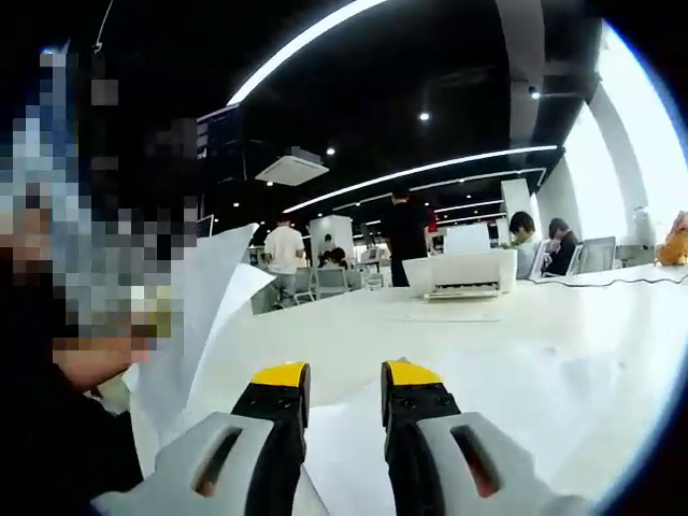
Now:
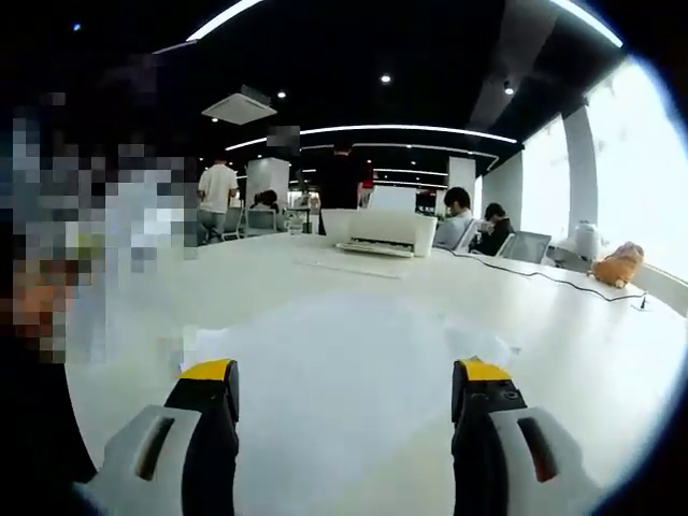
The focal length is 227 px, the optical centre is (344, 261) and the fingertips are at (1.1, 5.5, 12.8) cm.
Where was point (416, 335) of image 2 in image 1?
[535, 377]
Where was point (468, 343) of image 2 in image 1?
[583, 373]
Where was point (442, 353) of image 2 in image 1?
[562, 392]
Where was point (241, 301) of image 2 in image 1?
[345, 369]
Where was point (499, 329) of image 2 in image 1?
[603, 349]
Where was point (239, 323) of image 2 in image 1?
[351, 394]
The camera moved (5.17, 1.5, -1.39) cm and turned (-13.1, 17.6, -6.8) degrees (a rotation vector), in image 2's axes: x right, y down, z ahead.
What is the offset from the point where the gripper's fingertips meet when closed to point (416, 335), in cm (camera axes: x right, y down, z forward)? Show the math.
In image 1: (535, 377)
Lens distortion: too large to triangulate
Depth: about 25.9 cm
Right of the camera: about 8.8 cm
Down from the camera: about 9.1 cm
Offset = (right, down, depth) - fingertips = (8.8, 9.1, 25.9) - (1.1, 5.5, 12.8) = (7.7, 3.6, 13.1) cm
If I closed now, would that point be between the fingertips? no
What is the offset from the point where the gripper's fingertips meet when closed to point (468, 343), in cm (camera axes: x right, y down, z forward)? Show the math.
In image 1: (583, 373)
Lens distortion: too large to triangulate
Depth: about 23.3 cm
Right of the camera: about 15.0 cm
Down from the camera: about 9.9 cm
Offset = (right, down, depth) - fingertips = (15.0, 9.9, 23.3) - (1.1, 5.5, 12.8) = (13.9, 4.4, 10.5) cm
If I closed now, would that point be between the fingertips? no
